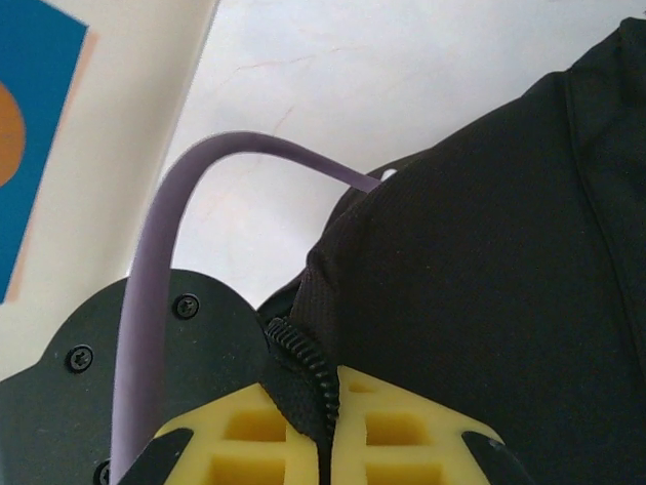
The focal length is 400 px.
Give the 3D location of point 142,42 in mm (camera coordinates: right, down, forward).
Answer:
(-276, -305, 607)

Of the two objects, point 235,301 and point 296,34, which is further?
point 296,34

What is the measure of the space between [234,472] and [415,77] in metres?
0.450

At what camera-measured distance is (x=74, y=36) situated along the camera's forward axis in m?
0.532

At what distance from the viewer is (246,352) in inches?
3.84

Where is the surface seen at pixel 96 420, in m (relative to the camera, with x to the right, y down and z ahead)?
(-0.051, 0.040, 0.089)

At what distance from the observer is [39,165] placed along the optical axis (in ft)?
1.801

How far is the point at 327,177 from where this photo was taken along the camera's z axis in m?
0.477

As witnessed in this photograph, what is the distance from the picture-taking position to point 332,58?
19.49 inches

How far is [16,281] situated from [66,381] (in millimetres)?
620

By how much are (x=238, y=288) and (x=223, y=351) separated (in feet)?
1.435

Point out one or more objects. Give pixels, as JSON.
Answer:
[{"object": "bag", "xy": [486, 251]}]

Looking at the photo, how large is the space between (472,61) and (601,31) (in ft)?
0.359

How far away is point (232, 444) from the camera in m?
0.060

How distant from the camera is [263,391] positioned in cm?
7.6

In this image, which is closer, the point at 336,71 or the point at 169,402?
the point at 169,402

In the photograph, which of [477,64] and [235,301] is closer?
[235,301]

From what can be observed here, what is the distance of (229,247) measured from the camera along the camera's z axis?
54.2 centimetres
